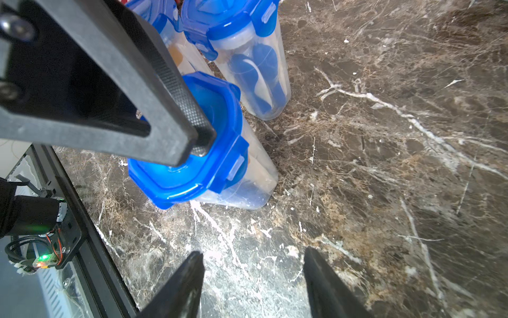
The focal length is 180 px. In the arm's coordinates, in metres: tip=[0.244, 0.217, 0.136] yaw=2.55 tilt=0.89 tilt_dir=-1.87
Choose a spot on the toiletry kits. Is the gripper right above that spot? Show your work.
Toiletry kits: at (258, 77)
Going straight down, the gripper lands at: (290, 246)
Offset right in the picture: about -0.010 m
Offset up in the picture: about 0.156 m
Picture right, in the arm's axes = (cos(yaw), sin(yaw)) = (cos(2.55), sin(2.55)) = (-0.830, 0.558)
Picture up, in the arm's axes = (-sin(yaw), cos(yaw)) = (-0.558, -0.830)
Move = offset right * picture right + offset up * picture up = -0.010 * (-0.830, 0.558) + 0.156 * (-0.558, -0.830) = (-0.079, -0.135) m
Goal = tip + move = (0.244, 0.217) + (-0.079, -0.135) = (0.165, 0.082) m
Length of the move = sqrt((-0.079)^2 + (-0.135)^2) = 0.156 m
Lined up (within 0.02 m)? 0.156 >= 0.02, so no
